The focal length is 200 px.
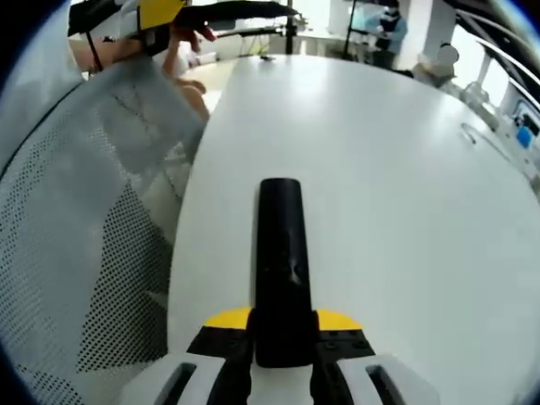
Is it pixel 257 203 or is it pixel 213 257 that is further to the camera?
pixel 257 203

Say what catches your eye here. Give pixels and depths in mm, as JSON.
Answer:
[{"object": "white table", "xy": [400, 189], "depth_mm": 181}, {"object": "long black remote control", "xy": [282, 254], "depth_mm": 129}]

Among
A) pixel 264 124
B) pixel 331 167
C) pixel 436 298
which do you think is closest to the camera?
pixel 436 298

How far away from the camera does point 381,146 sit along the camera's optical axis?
0.224 metres

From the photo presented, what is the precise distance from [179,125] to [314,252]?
220 millimetres

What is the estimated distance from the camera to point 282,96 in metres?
0.309

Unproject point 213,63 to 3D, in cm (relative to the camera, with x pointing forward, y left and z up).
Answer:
(306.1, 114.8, 277.1)

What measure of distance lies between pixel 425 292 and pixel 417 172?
0.153 meters

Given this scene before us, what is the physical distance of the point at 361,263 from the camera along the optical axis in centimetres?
13.8

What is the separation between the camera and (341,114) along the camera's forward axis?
0.892 ft

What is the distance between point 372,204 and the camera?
0.560ft

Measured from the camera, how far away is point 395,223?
0.515 feet

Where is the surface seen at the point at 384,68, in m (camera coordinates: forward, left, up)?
(1.429, -1.161, 1.443)

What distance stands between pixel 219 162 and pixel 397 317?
0.737ft

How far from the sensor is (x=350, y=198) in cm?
17.5

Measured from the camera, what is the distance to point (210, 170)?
201 mm

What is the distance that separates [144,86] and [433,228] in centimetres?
36.2

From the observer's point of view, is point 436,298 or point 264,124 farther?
point 264,124
